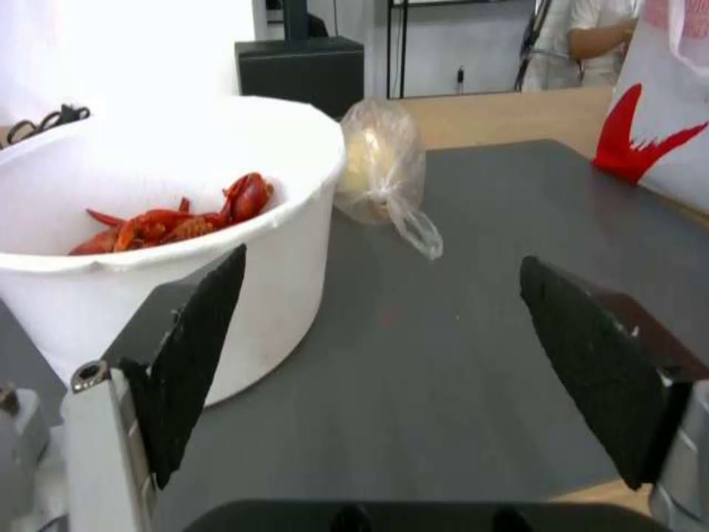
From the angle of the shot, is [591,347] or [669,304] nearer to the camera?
[591,347]

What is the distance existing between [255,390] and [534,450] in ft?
0.537

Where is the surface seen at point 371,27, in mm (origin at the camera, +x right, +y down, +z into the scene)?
(142, -1411, 2788)

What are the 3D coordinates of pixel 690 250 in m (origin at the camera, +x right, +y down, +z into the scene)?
(0.312, -0.012, 0.328)

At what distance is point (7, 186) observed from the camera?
0.237 m

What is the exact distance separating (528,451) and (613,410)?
0.119 meters

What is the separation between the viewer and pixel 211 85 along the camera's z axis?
0.697 meters

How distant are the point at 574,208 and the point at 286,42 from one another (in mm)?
504

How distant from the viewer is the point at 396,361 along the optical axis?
23.9cm

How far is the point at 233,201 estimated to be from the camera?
1.055 ft

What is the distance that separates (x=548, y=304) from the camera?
4.44 inches

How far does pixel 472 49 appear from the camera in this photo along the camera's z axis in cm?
303.8

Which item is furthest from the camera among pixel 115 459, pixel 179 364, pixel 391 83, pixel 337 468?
pixel 391 83

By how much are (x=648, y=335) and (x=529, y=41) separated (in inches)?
96.66

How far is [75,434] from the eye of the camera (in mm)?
66

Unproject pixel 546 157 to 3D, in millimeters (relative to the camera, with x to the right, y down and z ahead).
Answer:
(269, -116, 497)

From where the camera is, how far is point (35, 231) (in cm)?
24.7

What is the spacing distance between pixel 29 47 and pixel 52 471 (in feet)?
2.639

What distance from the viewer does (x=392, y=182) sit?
356 millimetres

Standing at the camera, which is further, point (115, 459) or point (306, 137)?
point (306, 137)

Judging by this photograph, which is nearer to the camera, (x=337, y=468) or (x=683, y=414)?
(x=683, y=414)

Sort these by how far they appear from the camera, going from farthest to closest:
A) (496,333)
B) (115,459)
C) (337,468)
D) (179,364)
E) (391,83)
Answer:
(391,83)
(496,333)
(337,468)
(179,364)
(115,459)

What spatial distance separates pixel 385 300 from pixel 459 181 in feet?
0.712
